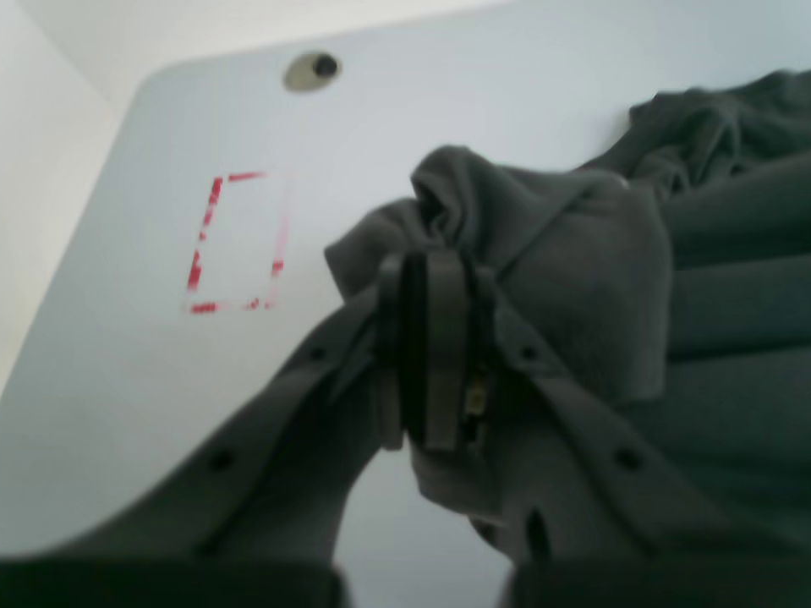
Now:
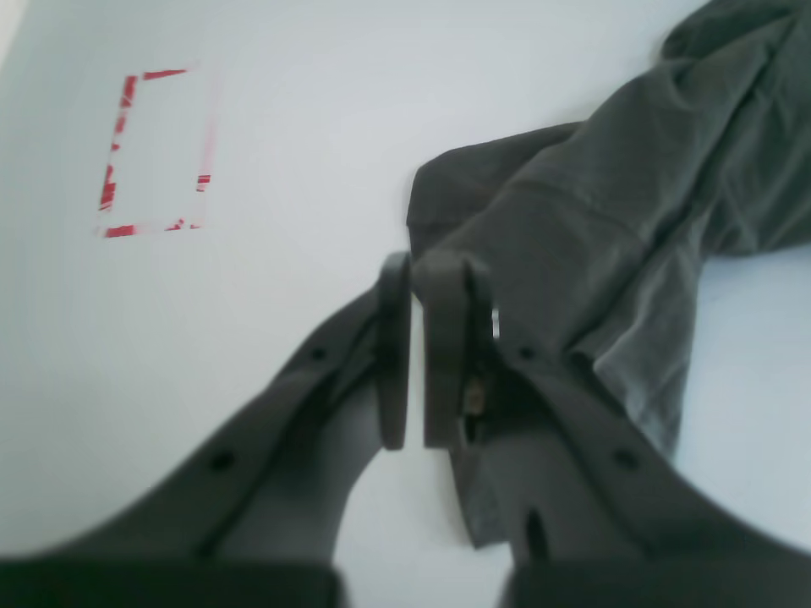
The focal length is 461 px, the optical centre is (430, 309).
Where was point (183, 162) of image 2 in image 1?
[259, 251]
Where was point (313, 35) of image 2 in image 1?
[373, 146]
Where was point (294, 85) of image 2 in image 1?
[356, 188]
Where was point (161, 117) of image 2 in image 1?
[243, 211]
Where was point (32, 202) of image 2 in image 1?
[129, 281]
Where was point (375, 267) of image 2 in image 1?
hidden
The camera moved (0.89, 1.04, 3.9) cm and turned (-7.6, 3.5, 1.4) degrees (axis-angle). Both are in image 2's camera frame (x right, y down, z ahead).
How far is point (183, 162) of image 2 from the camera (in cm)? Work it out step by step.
In image 1: (259, 251)
Lens distortion: small
Without the rotation = (259, 251) rotated by (7.6, -3.5, -1.4) degrees = (219, 190)
Parallax in x = 219 - 183 = 36 px
Pixels from centre = 219 - 430 = -211 px
Depth = (focal length * move right - pixels from centre * move ahead) / parallax = (461 * 0.89 - (-211) * 3.9) / 36 = (410.29 - (-822.9)) / 36 = 1233.19 / 36 = 34.3 cm
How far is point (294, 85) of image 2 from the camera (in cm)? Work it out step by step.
In image 1: (356, 188)
Lens distortion: small
Without the rotation = (356, 188) rotated by (7.6, -3.5, -1.4) degrees = (319, 120)
Parallax in y = 120 - 85 = 35 px
Pixels from centre = 120 - 309 = -189 px
Depth = (focal length * move down - pixels from centre * move ahead) / parallax = (461 * 1.04 - (-189) * 3.9) / 35 = (479.44 - (-737.1)) / 35 = 1216.54 / 35 = 34.8 cm
